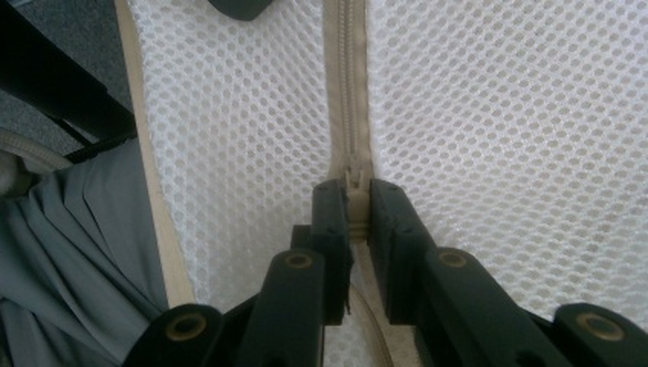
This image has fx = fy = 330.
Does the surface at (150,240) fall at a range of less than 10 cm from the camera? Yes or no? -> No
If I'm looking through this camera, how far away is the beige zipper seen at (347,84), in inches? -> 4.0 in
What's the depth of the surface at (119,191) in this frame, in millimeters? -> 203 mm
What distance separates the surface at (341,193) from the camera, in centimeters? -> 9.2 cm
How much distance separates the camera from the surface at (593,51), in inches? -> 3.8 in
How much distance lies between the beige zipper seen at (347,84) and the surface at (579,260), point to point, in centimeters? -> 8.7 cm
